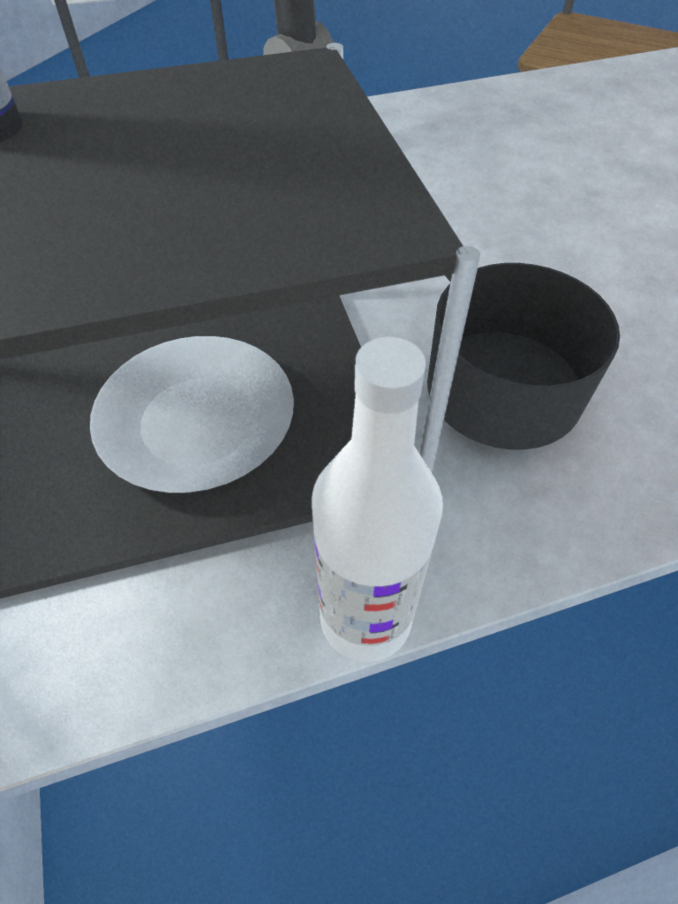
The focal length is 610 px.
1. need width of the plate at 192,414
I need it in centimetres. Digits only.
19.2
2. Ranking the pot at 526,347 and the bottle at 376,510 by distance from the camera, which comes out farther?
pot
